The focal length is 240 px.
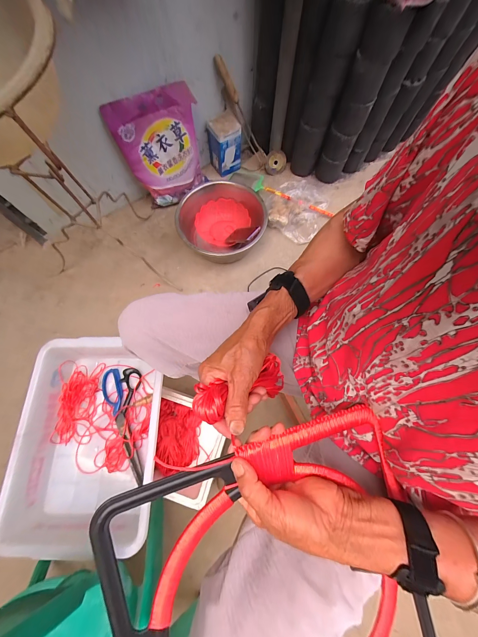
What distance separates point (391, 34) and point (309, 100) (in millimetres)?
223

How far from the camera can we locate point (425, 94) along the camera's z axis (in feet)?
2.77

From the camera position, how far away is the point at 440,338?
165 millimetres

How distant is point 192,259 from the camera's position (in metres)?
0.93

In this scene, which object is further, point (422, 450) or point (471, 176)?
point (422, 450)

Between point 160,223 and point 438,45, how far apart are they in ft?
3.33

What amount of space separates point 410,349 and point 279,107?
3.096 feet

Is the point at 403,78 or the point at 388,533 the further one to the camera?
the point at 403,78

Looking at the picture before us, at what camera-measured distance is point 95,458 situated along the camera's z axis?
572 millimetres

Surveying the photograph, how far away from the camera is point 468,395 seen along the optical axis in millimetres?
165

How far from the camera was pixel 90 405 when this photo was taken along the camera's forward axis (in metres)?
0.60

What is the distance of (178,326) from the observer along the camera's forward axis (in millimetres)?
366

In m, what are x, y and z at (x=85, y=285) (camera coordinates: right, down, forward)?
(-0.573, -0.125, 0.895)

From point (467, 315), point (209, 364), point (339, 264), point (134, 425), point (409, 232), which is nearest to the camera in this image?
point (467, 315)

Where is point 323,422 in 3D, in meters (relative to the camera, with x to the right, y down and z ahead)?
(0.097, 0.119, 0.275)

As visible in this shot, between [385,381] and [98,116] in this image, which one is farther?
[98,116]

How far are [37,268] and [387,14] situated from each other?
1.27 meters

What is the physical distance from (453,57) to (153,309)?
1232 millimetres

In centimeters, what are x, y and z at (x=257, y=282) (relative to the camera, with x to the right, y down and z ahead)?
(6.9, -13.6, 89.2)

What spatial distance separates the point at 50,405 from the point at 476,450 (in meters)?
0.75

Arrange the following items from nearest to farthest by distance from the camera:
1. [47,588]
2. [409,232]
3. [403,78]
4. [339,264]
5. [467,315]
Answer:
[467,315] → [409,232] → [339,264] → [47,588] → [403,78]

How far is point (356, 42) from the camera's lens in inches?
24.02

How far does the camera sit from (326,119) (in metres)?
0.81
